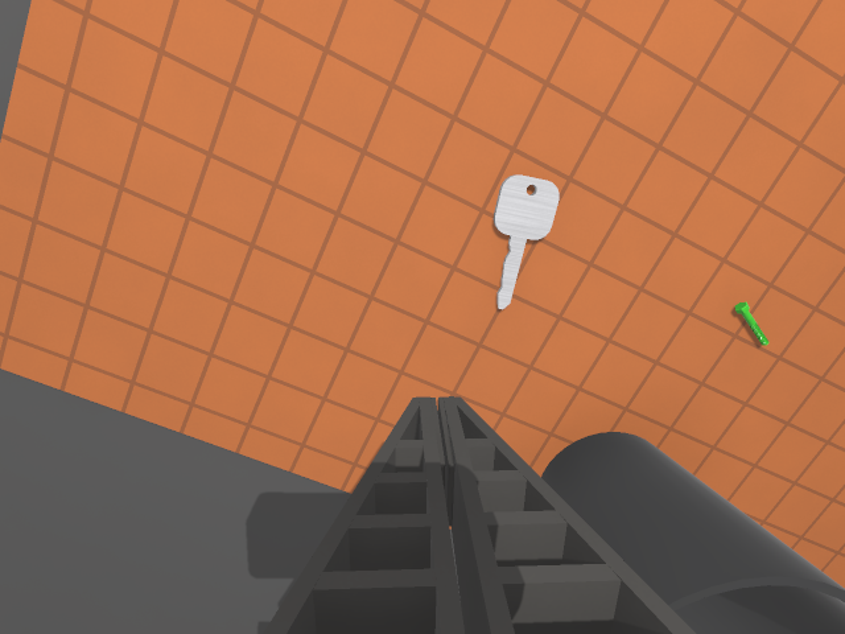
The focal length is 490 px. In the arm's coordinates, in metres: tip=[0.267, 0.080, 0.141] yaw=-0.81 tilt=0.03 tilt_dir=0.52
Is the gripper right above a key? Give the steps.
Key: at (522, 222)
Spot straight below the gripper: (421, 332)
Error right in the image ≈ 0.038 m
Error up in the image ≈ 0.045 m
Image right, in the arm's axes = (cos(yaw), sin(yaw)) = (cos(-0.81), sin(-0.81)) = (0.689, -0.724)
Image up, in the arm's axes = (-sin(yaw), cos(yaw)) = (0.724, 0.689)
Move = error right * image right + error up * image up = 0.038 * (0.689, -0.724) + 0.045 * (0.724, 0.689) = (0.059, 0.003) m
Goal = tip + move = (0.267, 0.080) + (0.059, 0.003) = (0.326, 0.083) m
Distance to move = sqrt(0.059^2 + 0.003^2) = 0.059 m
Lined up (within 0.02 m)? 0.059 >= 0.02, so no
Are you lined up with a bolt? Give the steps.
Bolt: at (751, 322)
Spot straight below the gripper: (421, 332)
Error right in the image ≈ 0.138 m
Error up in the image ≈ 0.004 m
Image right, in the arm's axes = (cos(yaw), sin(yaw)) = (cos(-0.81), sin(-0.81)) = (0.689, -0.724)
Image up, in the arm's axes = (-sin(yaw), cos(yaw)) = (0.724, 0.689)
Move = error right * image right + error up * image up = 0.138 * (0.689, -0.724) + 0.004 * (0.724, 0.689) = (0.098, -0.097) m
Goal = tip + move = (0.267, 0.080) + (0.098, -0.097) = (0.365, -0.017) m
Distance to move = sqrt(0.098^2 + (-0.097)^2) = 0.138 m
Lined up (within 0.02 m)? 0.138 >= 0.02, so no
